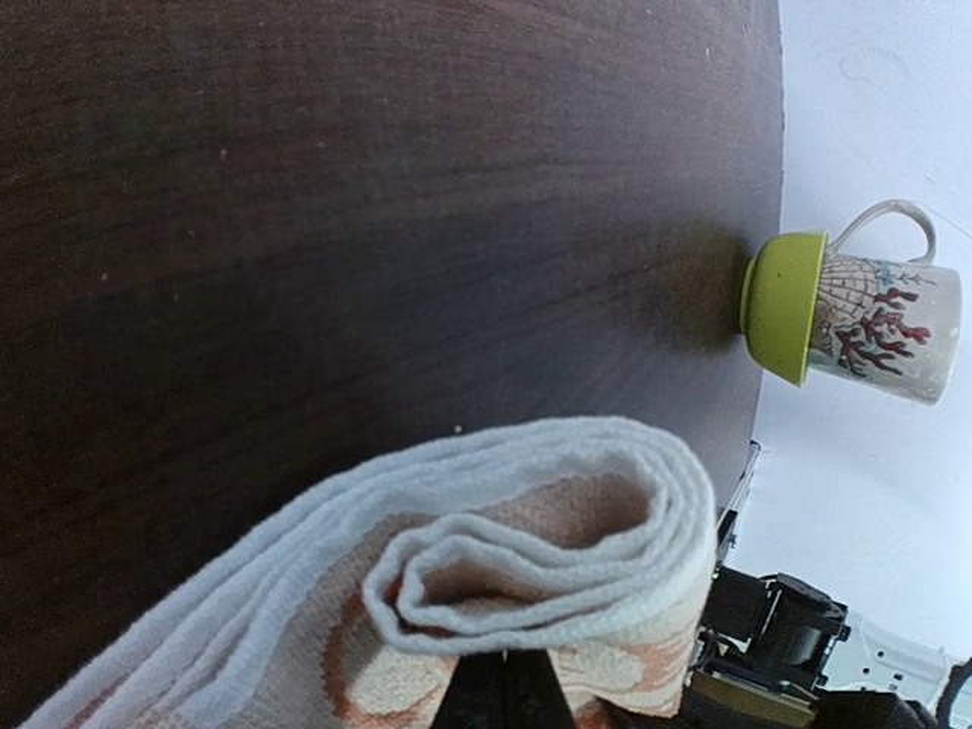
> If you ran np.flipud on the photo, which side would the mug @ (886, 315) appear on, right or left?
Right.
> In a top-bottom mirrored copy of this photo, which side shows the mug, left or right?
Right.
